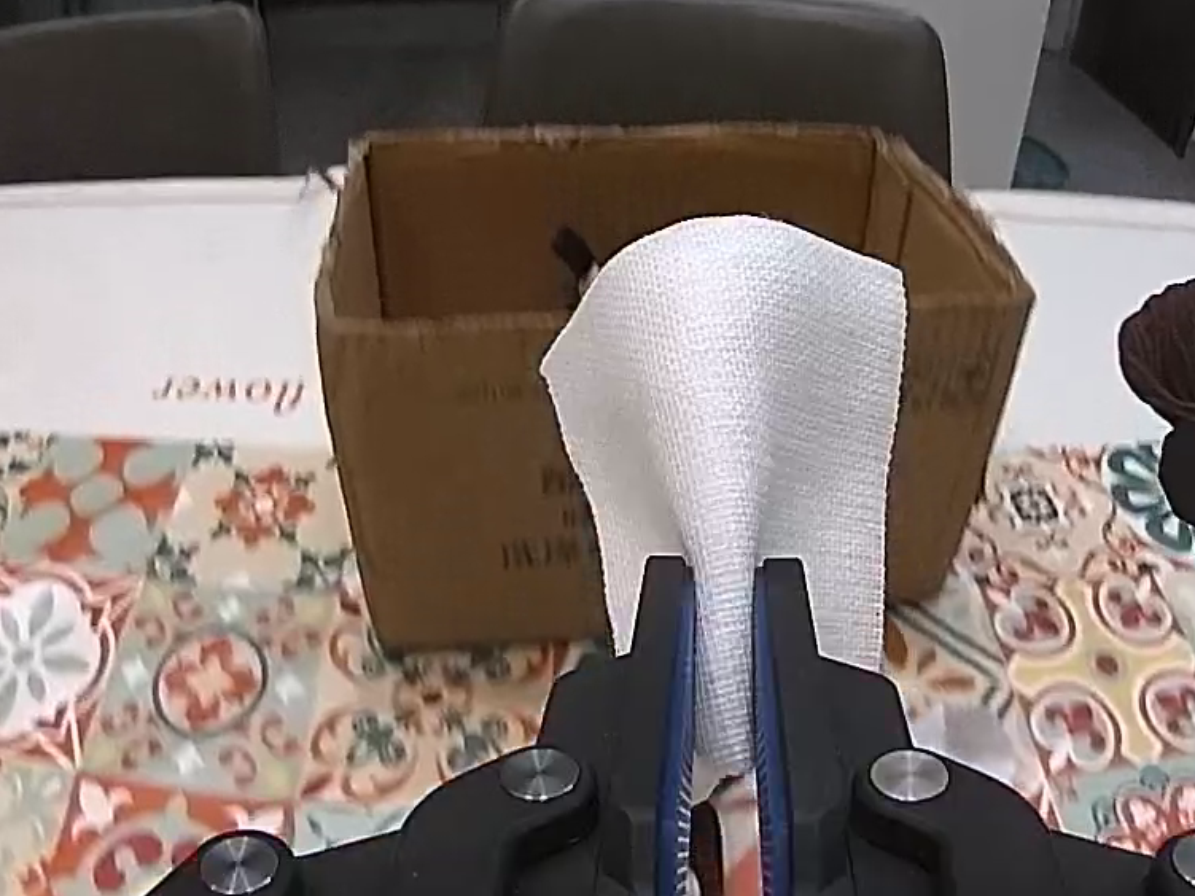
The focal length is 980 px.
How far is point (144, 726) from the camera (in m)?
0.306
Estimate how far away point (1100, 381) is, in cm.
54.8
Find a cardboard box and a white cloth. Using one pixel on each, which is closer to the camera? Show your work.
Cardboard box: pixel (444, 287), depth ≈ 42.2 cm
White cloth: pixel (727, 366), depth ≈ 13.3 cm
Comparison: 13.3 < 42.2
Closer: white cloth
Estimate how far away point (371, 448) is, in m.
0.289
